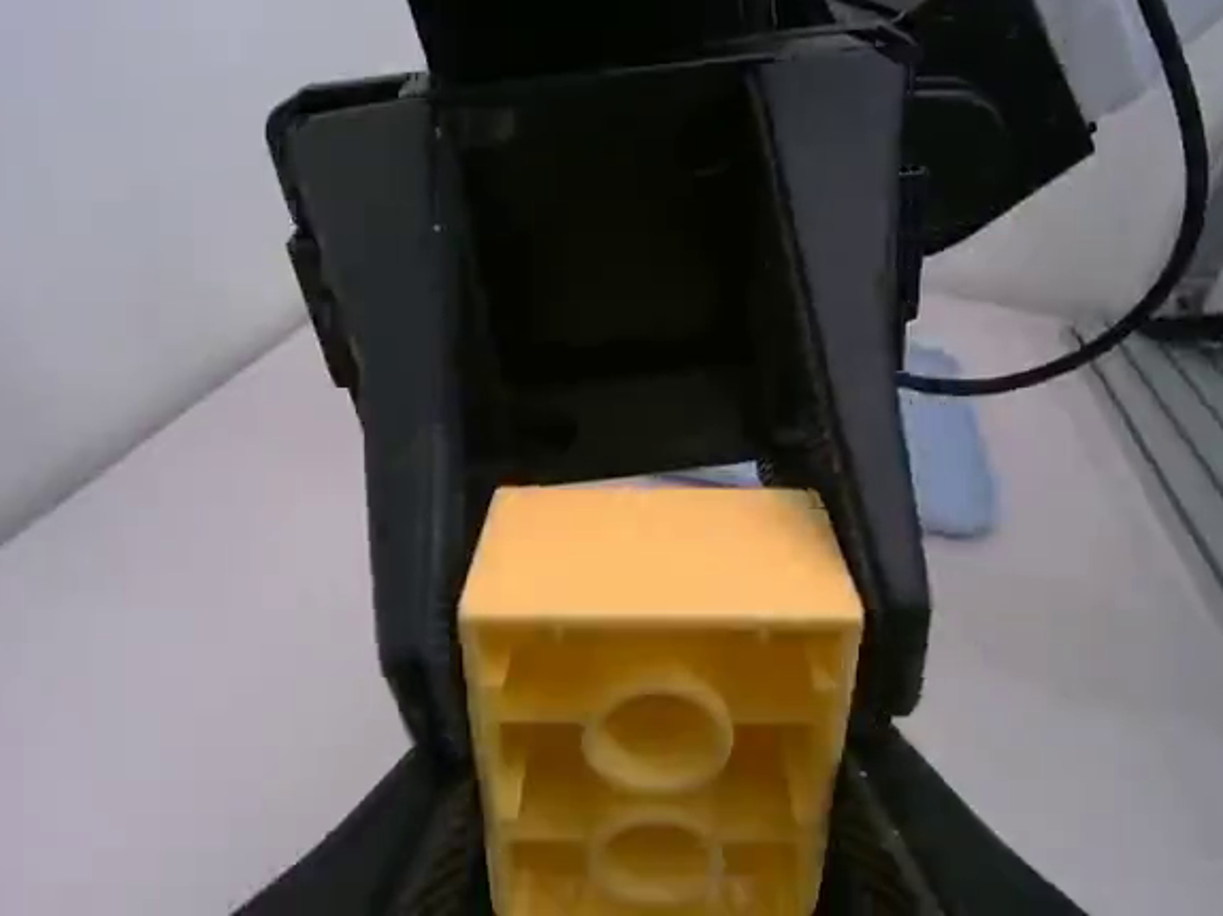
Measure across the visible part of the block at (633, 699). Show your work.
True size ≈ 3.2 cm
Opposite edges: (467, 699), (851, 699)
Size in the image = 851 - 467 = 384 px
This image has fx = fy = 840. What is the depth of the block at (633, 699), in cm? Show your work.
Distance from the camera = focal length * true size / size in the image = 840 * 3.2 / 384 = 7.0 cm
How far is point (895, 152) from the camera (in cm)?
9.9
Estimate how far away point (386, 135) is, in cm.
10.4
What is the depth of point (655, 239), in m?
0.13
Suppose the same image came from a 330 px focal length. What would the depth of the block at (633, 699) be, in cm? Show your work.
Distance from the camera = focal length * true size / size in the image = 330 * 3.2 / 384 = 2.8 cm
